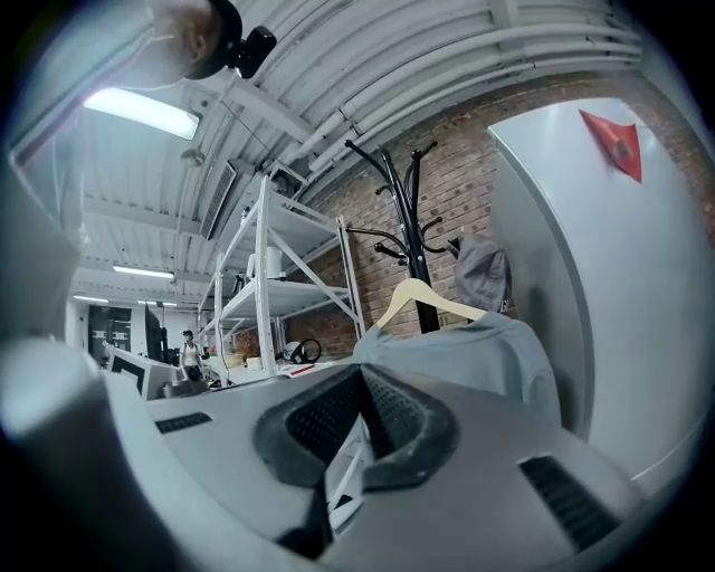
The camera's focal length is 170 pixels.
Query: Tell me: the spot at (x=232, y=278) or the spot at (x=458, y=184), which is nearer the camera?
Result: The spot at (x=458, y=184), by the look of it.
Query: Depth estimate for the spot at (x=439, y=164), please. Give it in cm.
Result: Around 88.8 cm.
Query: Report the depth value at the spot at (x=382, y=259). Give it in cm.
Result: The spot at (x=382, y=259) sits about 108.0 cm away.
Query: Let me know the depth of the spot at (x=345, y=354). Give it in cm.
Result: The camera is 117.0 cm from the spot at (x=345, y=354).
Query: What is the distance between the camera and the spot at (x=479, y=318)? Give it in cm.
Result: Around 26.7 cm.
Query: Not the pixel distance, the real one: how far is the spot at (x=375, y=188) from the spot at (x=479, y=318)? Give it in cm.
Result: Around 119.4 cm.
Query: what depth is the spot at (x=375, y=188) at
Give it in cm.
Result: The camera is 116.8 cm from the spot at (x=375, y=188).
